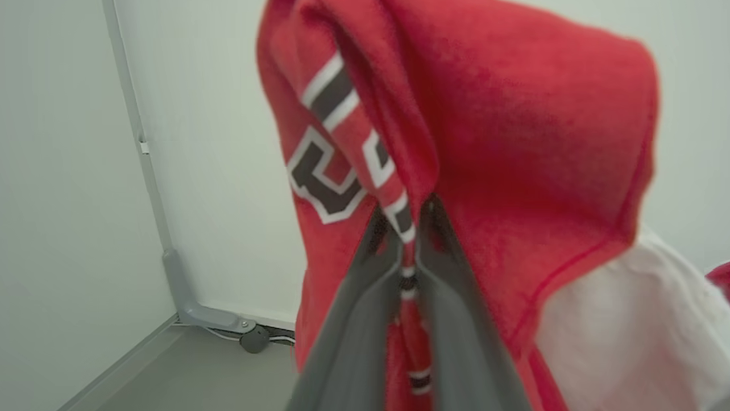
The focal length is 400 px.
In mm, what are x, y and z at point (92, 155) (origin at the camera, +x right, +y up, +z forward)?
(-443, 82, 679)

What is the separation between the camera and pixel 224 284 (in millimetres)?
843

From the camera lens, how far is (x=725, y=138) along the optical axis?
17.62 inches

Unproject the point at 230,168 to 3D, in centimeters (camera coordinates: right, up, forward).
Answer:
(-23.5, 6.6, 73.2)

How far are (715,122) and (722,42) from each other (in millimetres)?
95

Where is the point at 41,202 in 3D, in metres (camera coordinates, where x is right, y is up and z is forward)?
(-0.473, 0.005, 0.616)

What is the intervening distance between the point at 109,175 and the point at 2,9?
0.28 meters

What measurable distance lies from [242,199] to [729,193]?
736 mm

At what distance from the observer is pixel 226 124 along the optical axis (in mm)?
699

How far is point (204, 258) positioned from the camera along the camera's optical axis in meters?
0.83

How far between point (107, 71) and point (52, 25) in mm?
102

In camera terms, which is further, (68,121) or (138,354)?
(138,354)

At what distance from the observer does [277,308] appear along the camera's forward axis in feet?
2.69

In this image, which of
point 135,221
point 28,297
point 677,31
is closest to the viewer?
point 677,31

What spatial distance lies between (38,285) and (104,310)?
0.12 metres

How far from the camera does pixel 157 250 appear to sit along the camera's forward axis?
809 millimetres

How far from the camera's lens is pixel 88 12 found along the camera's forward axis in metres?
0.64

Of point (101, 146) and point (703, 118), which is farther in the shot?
point (101, 146)

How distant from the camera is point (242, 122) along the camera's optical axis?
68.6 centimetres

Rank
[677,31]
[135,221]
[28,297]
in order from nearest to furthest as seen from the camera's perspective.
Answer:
[677,31] < [28,297] < [135,221]

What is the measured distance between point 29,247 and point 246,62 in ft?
1.35

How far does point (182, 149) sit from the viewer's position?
2.459 ft

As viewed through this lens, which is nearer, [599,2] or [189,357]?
[599,2]
